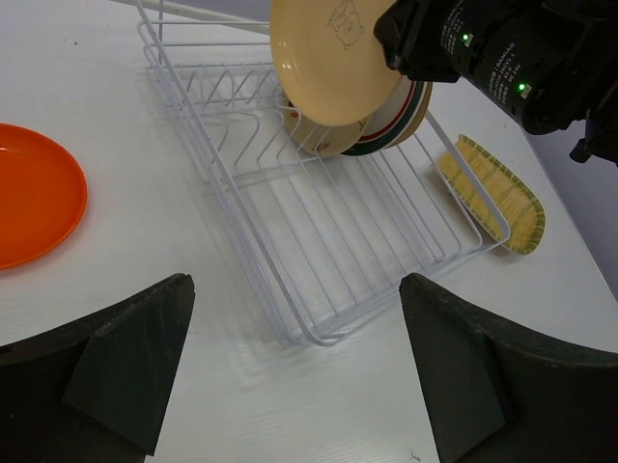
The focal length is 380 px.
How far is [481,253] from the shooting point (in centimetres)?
53.3

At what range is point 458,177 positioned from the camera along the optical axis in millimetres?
617

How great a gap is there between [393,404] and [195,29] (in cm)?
56.3

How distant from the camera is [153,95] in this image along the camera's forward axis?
457 mm

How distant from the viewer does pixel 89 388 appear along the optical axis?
80 mm

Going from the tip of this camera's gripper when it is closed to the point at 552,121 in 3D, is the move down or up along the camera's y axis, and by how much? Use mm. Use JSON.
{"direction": "up", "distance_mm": 83}

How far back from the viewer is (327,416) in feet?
1.24

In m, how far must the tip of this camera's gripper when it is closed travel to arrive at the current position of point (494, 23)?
0.19

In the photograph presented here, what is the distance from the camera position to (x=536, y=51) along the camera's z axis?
19.8cm

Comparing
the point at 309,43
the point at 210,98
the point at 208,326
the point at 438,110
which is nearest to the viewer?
the point at 208,326

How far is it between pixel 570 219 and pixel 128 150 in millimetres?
789

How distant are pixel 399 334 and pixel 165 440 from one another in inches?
10.85

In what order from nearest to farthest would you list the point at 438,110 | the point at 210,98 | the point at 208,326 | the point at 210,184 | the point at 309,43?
the point at 208,326, the point at 309,43, the point at 210,184, the point at 210,98, the point at 438,110

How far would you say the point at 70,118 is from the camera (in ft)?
1.31

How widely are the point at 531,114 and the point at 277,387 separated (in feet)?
1.02

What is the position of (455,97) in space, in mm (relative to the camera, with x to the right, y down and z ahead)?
(291, -282, 761)

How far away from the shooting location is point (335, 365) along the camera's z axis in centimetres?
40.6

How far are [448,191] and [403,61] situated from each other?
366 mm

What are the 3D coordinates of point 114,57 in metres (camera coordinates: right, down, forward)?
(-0.243, -0.221, 0.459)

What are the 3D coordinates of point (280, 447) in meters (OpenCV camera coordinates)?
(-0.029, 0.195, 0.348)

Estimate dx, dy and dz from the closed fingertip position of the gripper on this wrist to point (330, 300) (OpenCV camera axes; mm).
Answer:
(28, 57, 286)

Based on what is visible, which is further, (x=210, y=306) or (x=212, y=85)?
(x=212, y=85)

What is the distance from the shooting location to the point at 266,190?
46.7 cm

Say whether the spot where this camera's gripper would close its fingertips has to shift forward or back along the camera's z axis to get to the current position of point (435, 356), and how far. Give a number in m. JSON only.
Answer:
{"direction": "back", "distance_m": 0.037}

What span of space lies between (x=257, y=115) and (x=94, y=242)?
27.1cm

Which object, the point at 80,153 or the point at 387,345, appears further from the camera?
the point at 387,345
